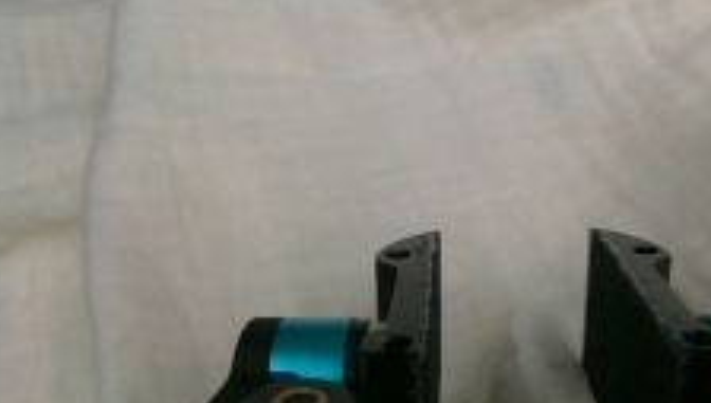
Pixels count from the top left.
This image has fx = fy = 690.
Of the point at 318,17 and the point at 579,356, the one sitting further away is the point at 318,17.
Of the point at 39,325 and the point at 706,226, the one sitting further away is the point at 39,325.
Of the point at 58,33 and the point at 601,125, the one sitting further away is the point at 58,33.
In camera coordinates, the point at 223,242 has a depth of 13cm.
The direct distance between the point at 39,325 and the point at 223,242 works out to 6cm.
